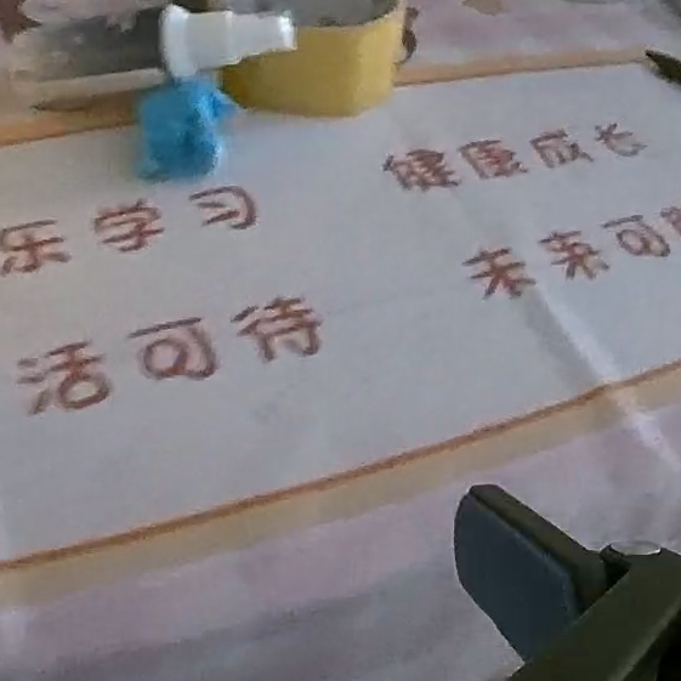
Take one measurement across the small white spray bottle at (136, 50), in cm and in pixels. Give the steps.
True size ~ 11.5 cm
Edge pixels: (11, 77), (290, 18)
Apparent size = sqrt((290 - 11)**2 + (77 - 18)**2) = 285 px
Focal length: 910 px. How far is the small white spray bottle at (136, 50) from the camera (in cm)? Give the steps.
Depth = focal length * true size / apparent size = 910 * 11.5 / 285 = 36.7 cm
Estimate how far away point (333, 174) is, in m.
0.356
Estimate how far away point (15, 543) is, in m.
0.230
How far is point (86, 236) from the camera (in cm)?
32.2
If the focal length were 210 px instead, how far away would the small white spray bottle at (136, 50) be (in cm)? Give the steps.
Depth = focal length * true size / apparent size = 210 * 11.5 / 285 = 8.5 cm
